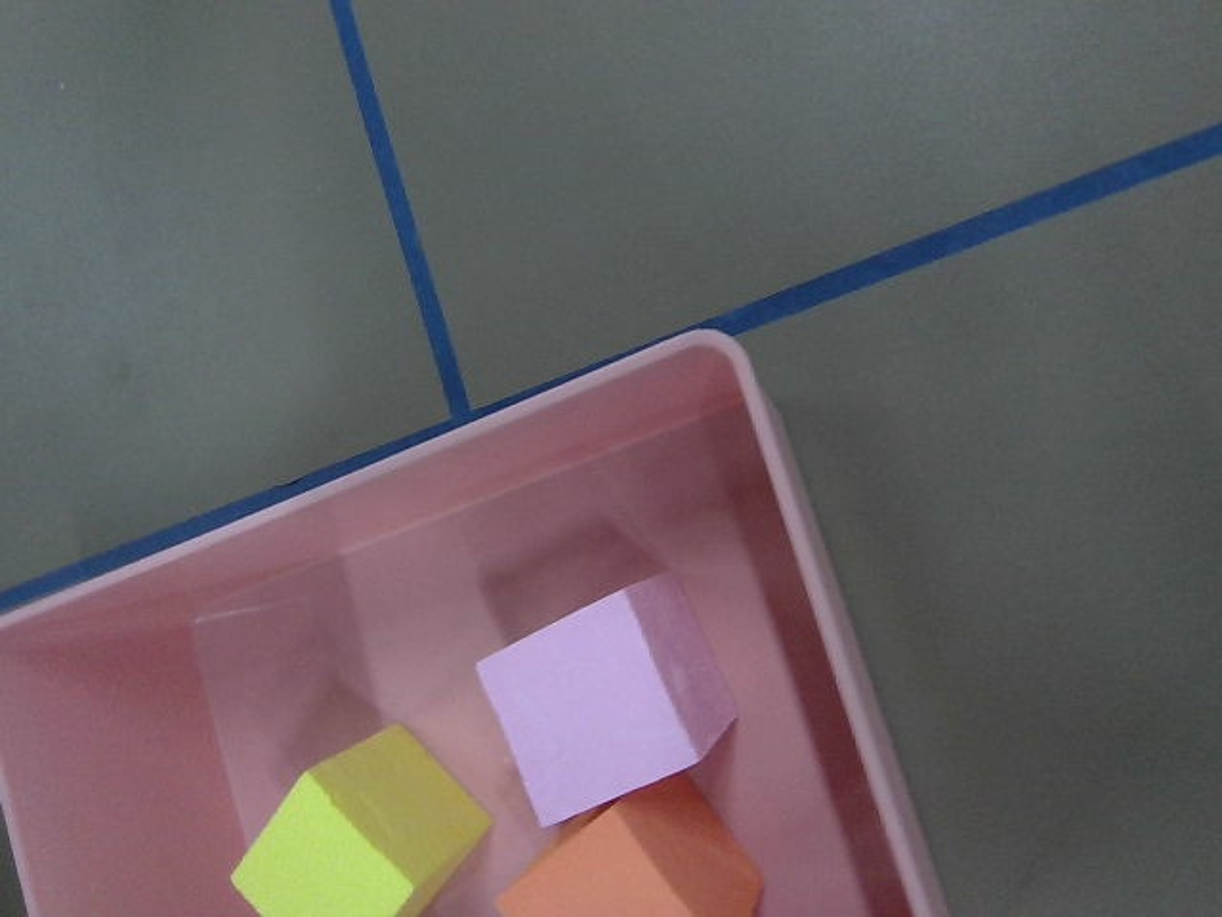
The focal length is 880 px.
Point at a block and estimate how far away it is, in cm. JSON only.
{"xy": [613, 698], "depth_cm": 29.5}
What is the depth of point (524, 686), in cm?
30.6
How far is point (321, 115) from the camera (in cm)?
41.2
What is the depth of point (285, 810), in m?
0.336
